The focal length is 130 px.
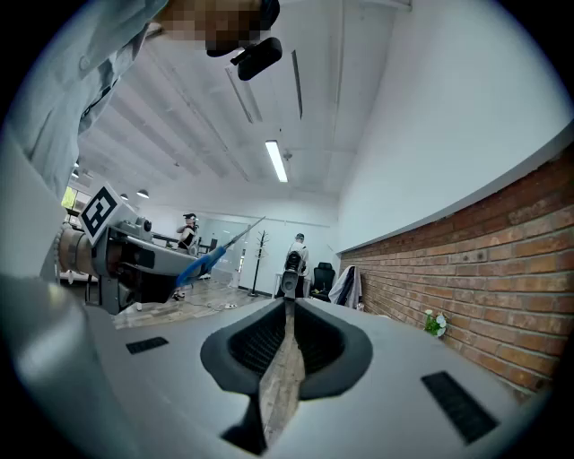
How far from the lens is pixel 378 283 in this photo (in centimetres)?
124.8

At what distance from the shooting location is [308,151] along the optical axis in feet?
8.670

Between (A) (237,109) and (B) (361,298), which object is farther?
(A) (237,109)

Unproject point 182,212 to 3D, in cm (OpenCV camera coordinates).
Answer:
(-400.8, -68.4, 426.2)

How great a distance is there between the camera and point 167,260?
120 millimetres

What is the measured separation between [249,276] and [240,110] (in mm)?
3922

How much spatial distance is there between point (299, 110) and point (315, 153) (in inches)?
48.33

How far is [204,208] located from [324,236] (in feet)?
13.761

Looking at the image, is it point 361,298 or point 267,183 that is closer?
point 361,298

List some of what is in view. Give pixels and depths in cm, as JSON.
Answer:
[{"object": "scissors", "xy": [212, 255], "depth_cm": 15.5}]

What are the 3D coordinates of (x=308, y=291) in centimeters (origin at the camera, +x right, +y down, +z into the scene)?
(44.3, 140.3, 289.5)

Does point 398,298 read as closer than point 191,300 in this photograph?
Yes

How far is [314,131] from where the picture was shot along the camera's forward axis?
6.971ft

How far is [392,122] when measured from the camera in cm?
86.6

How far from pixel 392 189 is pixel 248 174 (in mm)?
4142

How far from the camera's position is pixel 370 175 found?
1.491 meters

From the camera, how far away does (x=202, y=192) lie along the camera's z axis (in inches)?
178.08

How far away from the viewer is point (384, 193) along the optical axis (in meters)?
1.121
